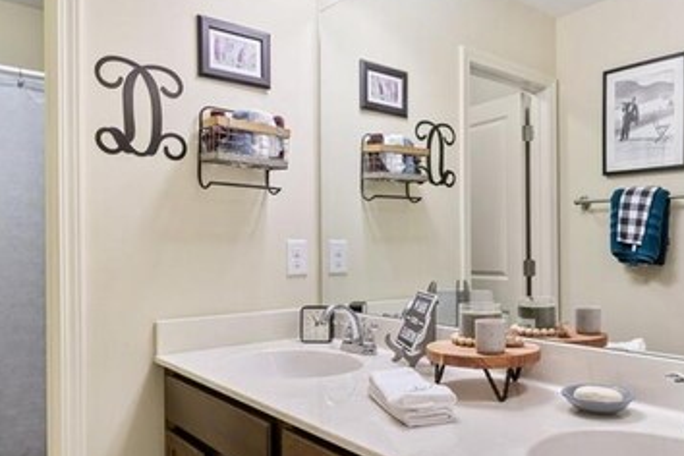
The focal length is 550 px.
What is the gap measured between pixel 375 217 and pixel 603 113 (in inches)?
36.5

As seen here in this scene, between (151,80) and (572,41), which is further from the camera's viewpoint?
(151,80)

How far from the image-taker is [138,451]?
171 centimetres

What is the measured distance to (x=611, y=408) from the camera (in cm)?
93

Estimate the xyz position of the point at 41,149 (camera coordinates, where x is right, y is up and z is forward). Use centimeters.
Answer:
(-123, 32, 257)

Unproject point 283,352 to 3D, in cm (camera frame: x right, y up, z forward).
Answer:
(-17, -40, 176)

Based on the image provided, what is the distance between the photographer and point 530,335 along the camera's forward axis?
1285 mm

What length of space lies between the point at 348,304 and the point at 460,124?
0.75 m

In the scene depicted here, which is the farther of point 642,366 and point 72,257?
point 72,257

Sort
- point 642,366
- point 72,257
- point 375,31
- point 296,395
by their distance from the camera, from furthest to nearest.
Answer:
point 375,31, point 72,257, point 296,395, point 642,366

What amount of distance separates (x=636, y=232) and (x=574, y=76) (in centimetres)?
41

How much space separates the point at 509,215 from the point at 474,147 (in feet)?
0.80

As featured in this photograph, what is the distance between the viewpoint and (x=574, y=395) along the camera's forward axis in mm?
983

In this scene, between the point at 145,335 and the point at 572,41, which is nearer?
the point at 572,41

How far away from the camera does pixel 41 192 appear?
2.54 meters

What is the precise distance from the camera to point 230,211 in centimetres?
189

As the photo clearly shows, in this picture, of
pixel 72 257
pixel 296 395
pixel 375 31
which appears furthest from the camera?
pixel 375 31

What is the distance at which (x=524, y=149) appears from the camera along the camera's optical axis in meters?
1.41

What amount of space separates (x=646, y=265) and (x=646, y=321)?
121 millimetres

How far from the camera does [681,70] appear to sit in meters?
1.05

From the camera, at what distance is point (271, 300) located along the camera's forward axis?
196cm

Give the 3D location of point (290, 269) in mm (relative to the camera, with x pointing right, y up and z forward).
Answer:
(-168, -152, 2006)

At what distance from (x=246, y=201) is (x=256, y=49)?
1.68ft
